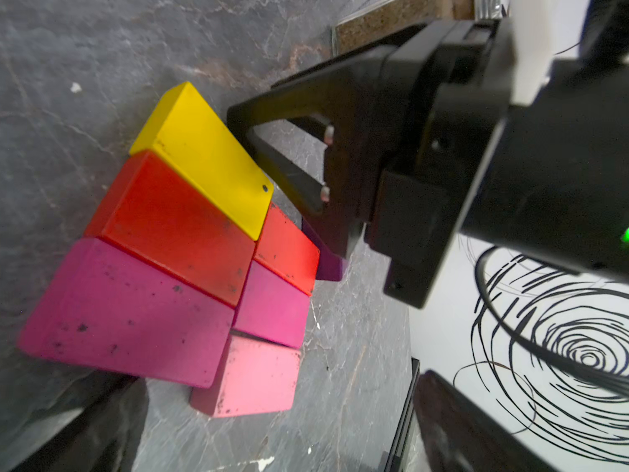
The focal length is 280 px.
Tell me the sideways distance I'd have to cover to line up with the pink block near 118,317.
Options: left by 4.4 cm | right by 4.4 cm
left by 4.4 cm
Tell me the sideways distance I'd have to cover to line up with the yellow block near 185,133.
Options: right by 3.3 cm | left by 3.3 cm
left by 3.3 cm
Tell me the sideways distance I'd have to cover to line up with the purple block near 274,305. [cm]
left by 0.2 cm
